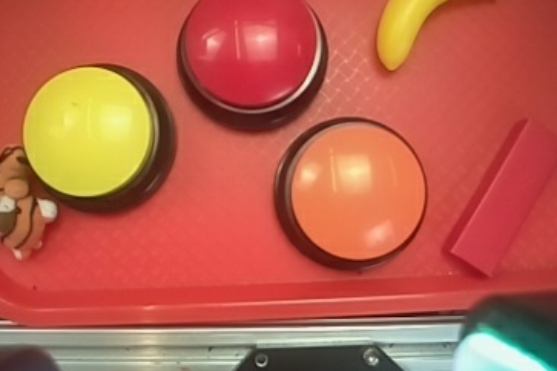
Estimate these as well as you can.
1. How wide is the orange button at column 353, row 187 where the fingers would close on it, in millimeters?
About 83 millimeters
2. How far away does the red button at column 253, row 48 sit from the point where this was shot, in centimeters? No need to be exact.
About 28 centimeters
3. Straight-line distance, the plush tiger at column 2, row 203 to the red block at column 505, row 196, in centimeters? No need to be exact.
About 29 centimeters
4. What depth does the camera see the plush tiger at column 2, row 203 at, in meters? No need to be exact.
About 0.29 meters
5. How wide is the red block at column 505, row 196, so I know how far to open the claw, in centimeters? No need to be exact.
About 3 centimeters
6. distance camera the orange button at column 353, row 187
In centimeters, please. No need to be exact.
About 28 centimeters
